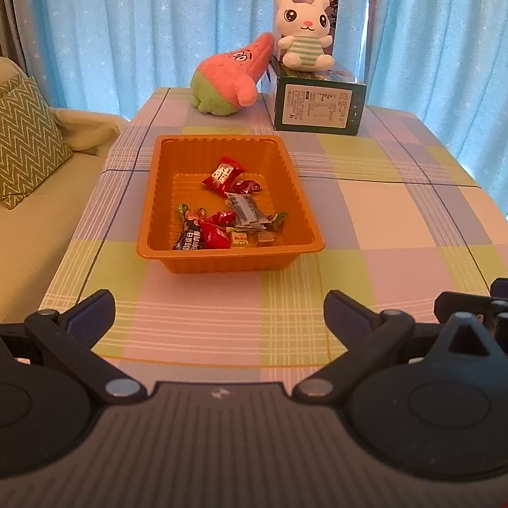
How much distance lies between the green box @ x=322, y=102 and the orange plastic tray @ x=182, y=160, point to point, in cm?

Somewhere around 34.3 centimeters.

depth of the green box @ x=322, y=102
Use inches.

About 26.5 inches.

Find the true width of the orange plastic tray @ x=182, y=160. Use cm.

Roughly 21.3 centimeters.

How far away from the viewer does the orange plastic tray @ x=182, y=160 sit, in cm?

Close to 56.3 centimeters.

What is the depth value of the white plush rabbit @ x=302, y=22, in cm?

Close to 59.7 centimeters.

